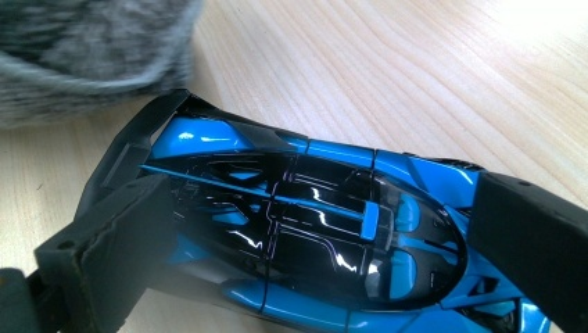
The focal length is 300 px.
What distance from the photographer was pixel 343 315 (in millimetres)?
84

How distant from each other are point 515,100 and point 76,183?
212mm

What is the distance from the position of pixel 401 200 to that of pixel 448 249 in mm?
20

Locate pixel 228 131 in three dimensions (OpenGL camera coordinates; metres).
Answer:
(-0.024, 0.013, -0.110)

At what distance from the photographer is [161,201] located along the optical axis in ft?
0.248

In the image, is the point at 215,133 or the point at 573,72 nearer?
the point at 215,133

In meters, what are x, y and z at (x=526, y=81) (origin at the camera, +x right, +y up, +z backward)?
(0.120, 0.044, -0.154)

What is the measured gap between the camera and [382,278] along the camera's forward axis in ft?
0.282

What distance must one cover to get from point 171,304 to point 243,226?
4.7 centimetres

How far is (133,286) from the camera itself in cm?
6.3

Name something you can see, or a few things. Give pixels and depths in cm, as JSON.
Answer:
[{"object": "blue toy car", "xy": [312, 243], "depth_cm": 8.6}]

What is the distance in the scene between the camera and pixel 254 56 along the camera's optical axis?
171 millimetres

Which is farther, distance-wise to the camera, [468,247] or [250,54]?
[250,54]

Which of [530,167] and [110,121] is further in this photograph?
[110,121]

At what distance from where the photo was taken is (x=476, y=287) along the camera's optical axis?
0.087 meters

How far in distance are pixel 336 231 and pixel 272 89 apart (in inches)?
3.77

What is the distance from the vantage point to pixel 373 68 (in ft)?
0.533

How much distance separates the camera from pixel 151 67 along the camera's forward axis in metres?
0.114
